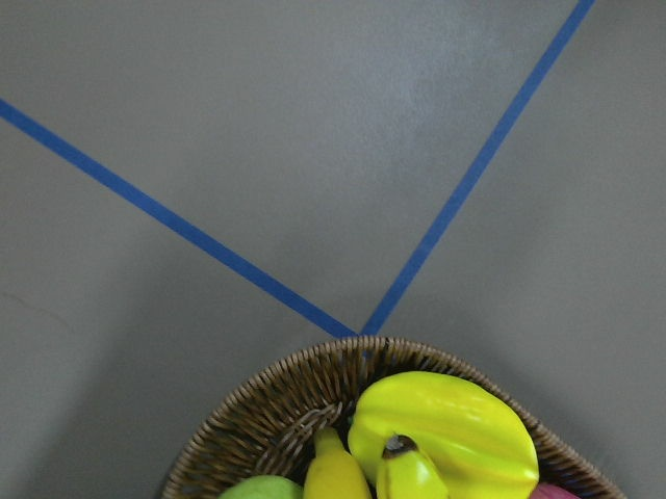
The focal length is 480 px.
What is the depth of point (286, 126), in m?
0.325
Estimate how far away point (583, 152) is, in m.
0.346
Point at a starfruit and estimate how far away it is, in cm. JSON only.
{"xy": [475, 437], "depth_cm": 25.4}
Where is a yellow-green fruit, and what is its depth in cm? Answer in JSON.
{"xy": [408, 475], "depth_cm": 22.5}
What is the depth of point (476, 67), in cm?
34.4
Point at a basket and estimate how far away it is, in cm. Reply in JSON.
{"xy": [260, 430], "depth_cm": 28.7}
